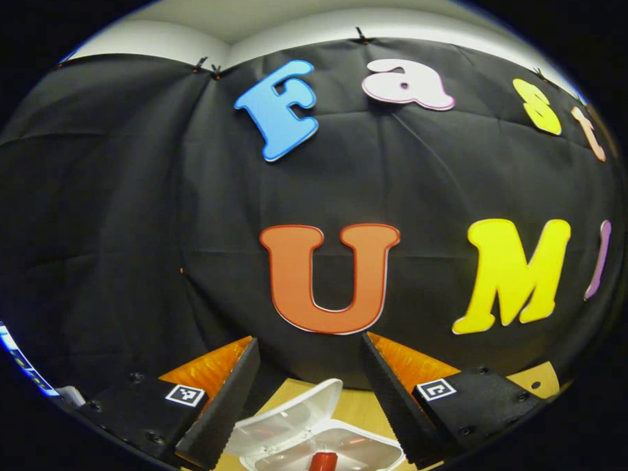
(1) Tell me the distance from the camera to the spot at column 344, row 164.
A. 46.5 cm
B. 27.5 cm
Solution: A.
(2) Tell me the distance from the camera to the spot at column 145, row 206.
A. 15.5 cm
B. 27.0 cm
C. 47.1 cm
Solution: C.
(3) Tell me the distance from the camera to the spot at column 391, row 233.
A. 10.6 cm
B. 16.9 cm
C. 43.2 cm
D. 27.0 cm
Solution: C.
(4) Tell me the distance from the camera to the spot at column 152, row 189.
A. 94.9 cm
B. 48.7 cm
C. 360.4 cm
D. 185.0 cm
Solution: B.
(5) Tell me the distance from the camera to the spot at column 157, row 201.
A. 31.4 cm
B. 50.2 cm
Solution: B.
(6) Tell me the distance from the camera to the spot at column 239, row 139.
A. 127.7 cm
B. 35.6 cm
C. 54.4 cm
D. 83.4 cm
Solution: C.
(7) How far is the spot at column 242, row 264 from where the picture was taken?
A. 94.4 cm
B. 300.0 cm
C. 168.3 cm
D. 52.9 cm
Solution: D.
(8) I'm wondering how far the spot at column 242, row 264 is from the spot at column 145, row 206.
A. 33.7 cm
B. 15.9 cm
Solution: A.
